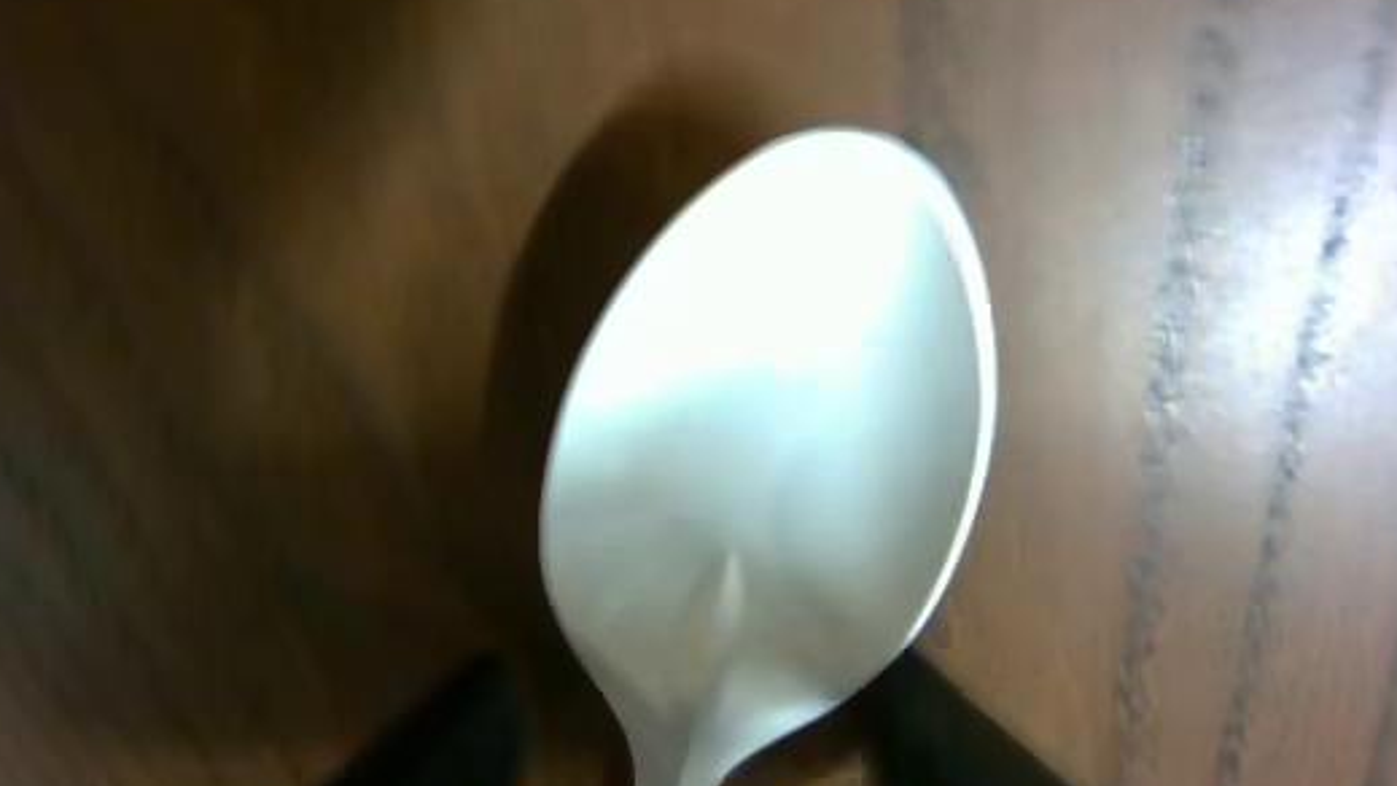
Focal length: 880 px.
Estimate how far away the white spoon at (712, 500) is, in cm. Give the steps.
Physical size ≈ 3.9 cm
Edge pixels: (547, 453), (953, 569)
Apparent size = √((953 − 547)² + (569 − 453)²) = 422 px
Depth = focal length × physical size ÷ apparent size = 880 × 3.9 ÷ 422 = 8.1 cm
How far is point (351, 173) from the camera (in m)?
0.079
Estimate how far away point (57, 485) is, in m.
0.094
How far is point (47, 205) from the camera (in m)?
0.083
